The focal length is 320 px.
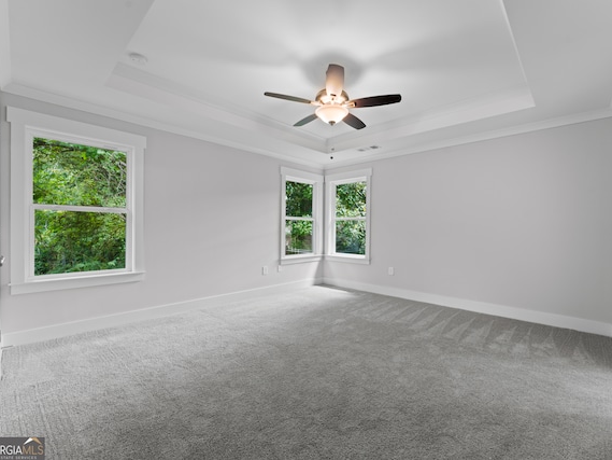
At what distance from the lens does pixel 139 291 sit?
3.90 metres

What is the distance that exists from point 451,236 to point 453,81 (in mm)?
2170

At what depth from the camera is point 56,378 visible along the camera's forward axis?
2.45 meters

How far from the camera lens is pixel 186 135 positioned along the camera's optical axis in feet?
14.1

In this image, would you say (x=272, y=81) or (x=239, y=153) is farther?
(x=239, y=153)

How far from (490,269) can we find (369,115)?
2.60 metres

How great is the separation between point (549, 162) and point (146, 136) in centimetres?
478

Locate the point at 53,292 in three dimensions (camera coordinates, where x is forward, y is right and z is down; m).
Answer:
(3.32, -2.51, 0.62)

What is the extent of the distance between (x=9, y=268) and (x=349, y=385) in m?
3.21

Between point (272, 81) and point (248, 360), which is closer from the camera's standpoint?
point (248, 360)

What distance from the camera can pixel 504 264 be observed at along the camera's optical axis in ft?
13.1

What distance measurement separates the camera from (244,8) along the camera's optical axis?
2.25 meters

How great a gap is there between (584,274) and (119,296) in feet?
17.1

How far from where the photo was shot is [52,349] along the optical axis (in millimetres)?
3014

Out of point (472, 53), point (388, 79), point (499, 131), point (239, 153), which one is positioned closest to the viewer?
point (472, 53)

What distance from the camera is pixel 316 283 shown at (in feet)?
20.5

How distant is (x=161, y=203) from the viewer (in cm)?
407

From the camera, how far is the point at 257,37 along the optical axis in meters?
2.58

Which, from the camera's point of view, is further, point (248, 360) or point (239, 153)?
point (239, 153)

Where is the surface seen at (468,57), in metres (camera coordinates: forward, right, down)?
(2.75, 1.43, -1.51)

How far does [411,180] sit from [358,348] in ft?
9.83

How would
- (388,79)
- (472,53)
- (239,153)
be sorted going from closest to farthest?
1. (472,53)
2. (388,79)
3. (239,153)

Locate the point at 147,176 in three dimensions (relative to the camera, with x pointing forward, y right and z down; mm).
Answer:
(3945, -1892, -647)
